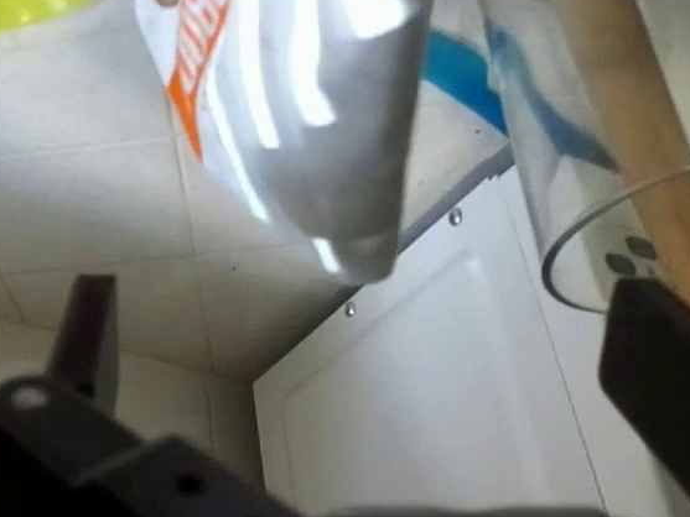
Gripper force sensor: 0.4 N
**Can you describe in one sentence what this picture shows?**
A tilted close-up view from a gripper shows a shiny silvery-white package with orange markings and a clear, glass-like cylinder, with a white cabinet panel and pale tiles behind them.

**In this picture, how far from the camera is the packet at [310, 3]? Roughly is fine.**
Measured from the camera, the packet at [310, 3] is 12 cm away.

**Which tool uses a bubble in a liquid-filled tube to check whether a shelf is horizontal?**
A spirit level

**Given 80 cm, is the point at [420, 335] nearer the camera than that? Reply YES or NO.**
YES.

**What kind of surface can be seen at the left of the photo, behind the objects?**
Pale tiles

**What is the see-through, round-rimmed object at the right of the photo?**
It looks like a clear glass or plastic container.

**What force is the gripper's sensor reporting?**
The gripper's force sensor reports 0.4 N.

